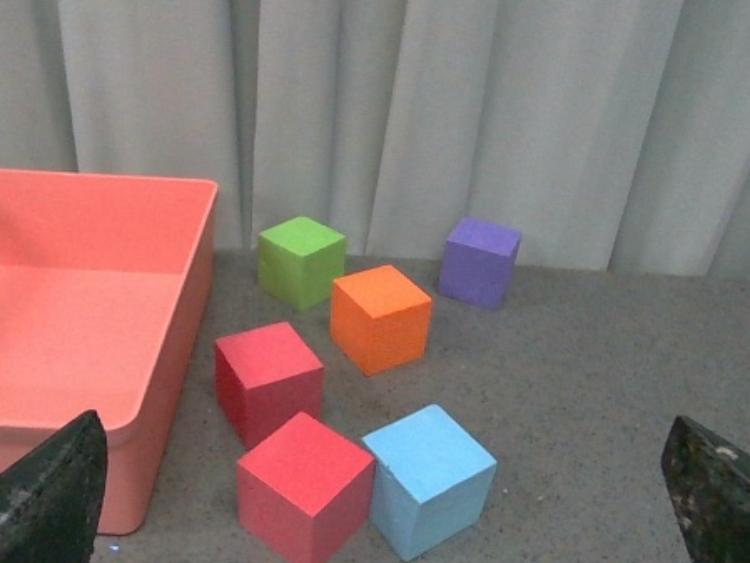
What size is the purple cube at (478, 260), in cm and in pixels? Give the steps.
Real span ≈ 8.0 cm
Endpoints: (468, 300), (488, 223)
Apparent span = √((488 − 468)² + (300 − 223)²) = 80 px
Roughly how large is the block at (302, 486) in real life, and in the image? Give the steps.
Real span ≈ 8.3 cm
Endpoints: (254, 449), (357, 529)
Apparent span = √((357 − 254)² + (529 − 449)²) = 130 px
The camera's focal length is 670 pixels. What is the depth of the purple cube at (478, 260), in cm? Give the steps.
Depth = focal length × real span / apparent span = 670 × 8.0 / 80 = 67.0 cm
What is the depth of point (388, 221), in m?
0.72
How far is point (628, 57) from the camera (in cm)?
60.3
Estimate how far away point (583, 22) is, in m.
0.59
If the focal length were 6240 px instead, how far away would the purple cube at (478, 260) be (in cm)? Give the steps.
Depth = focal length × real span / apparent span = 6240 × 8.0 / 80 = 624.0 cm
